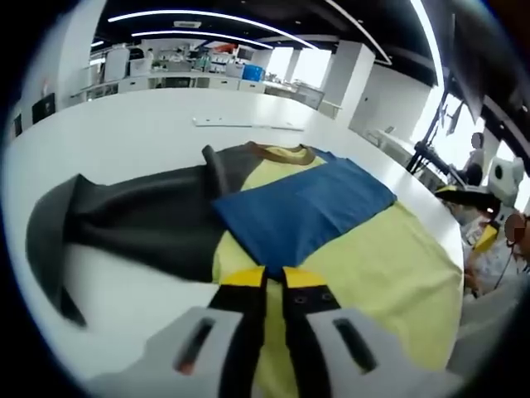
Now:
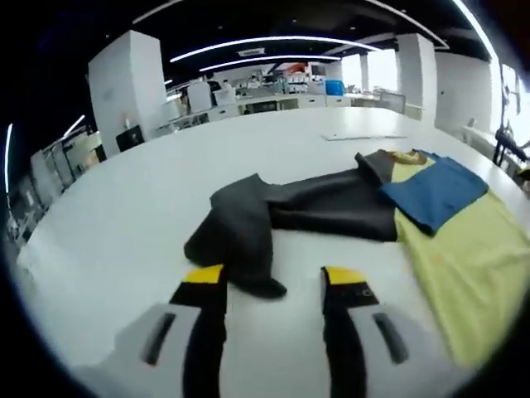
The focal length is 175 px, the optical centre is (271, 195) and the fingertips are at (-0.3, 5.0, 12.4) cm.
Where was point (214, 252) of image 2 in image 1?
out of view
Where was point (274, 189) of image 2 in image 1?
[96, 191]
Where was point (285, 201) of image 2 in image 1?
[92, 211]
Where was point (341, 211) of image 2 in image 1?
[153, 231]
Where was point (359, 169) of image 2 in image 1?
[206, 167]
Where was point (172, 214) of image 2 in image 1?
out of view
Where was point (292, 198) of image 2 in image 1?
[101, 208]
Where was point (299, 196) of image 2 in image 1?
[109, 204]
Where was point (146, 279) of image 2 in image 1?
out of view
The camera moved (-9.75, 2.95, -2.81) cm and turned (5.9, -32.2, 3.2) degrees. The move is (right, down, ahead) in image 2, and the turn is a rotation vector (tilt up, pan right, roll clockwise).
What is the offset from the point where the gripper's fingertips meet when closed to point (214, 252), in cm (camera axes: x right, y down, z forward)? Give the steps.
Match in image 1: out of view, so can't triangulate
Estimated depth ≈ 13.6 cm
Right of the camera ≈ -4.8 cm
Down from the camera ≈ 4.8 cm
Offset = (right, down, depth) - fingertips = (-4.8, 4.8, 13.6) - (-0.3, 5.0, 12.4) = (-4.5, -0.2, 1.2) cm
Would the fingertips close on that exact spot? maybe
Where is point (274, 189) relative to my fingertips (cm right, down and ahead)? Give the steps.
Match in image 1: (96, 191)
Lens distortion: too large to triangulate
Estimated depth ≈ 20.6 cm
Right of the camera = (x - centre x) · depth / focal length = (274 - 271) · 20.6 / 175 = 0.4 cm
Down from the camera = (y - centre y) · depth / focal length = (189 - 195) · 20.6 / 175 = -0.7 cm
Offset = (right, down, depth) - fingertips = (0.4, -0.7, 20.6) - (-0.3, 5.0, 12.4) = (0.7, -5.7, 8.2) cm
Would the fingertips close on that exact spot? no
